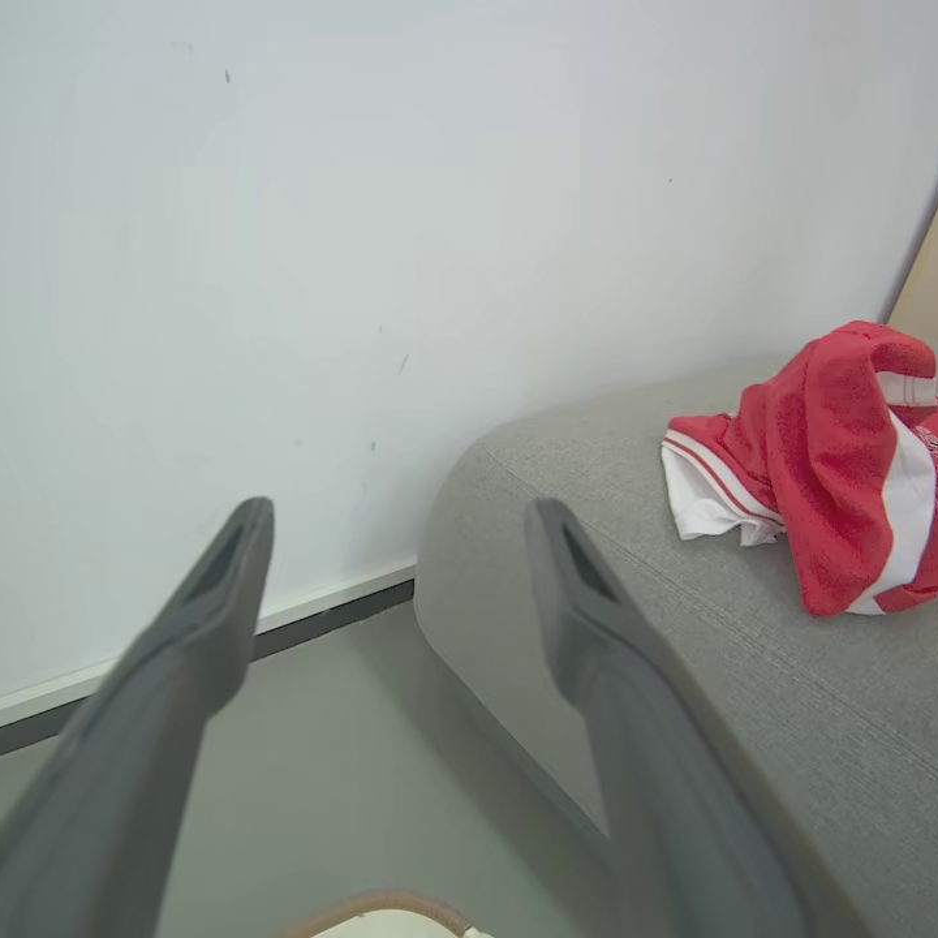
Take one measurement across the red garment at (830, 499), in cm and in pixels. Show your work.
Physical size ≈ 18.0 cm
Endpoints: (778, 375), (879, 612)
Size in pixels = sqrt((879 - 778)^2 + (612 - 375)^2) = 258 px
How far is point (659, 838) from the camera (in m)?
0.063
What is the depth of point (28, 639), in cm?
57.9
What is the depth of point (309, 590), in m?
0.751
